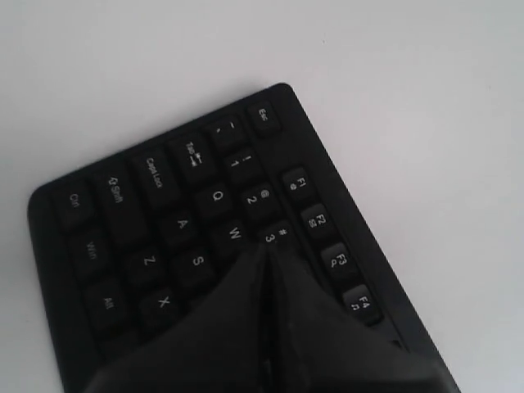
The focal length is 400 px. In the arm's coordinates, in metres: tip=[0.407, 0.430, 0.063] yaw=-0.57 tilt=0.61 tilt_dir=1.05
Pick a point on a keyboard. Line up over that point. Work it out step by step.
Keyboard: at (137, 233)
Going straight down, the gripper lands at: (266, 290)
Offset right in the picture ≈ -0.056 m
Offset up in the picture ≈ 0.023 m
Picture right, in the arm's axes = (cos(yaw), sin(yaw)) = (cos(-0.57), sin(-0.57)) = (0.842, -0.540)
Picture up, in the arm's axes = (-sin(yaw), cos(yaw)) = (0.540, 0.842)
Move = offset right × picture right + offset up × picture up = -0.056 × (0.842, -0.540) + 0.023 × (0.540, 0.842) = (-0.035, 0.050) m
New position = tip + move = (0.407, 0.430) + (-0.035, 0.050) = (0.372, 0.480) m
Length of the move = √((-0.035)² + 0.050²) = 0.061 m
Lined up already (within 0.02 m)? 0.061 ≥ 0.02, so no
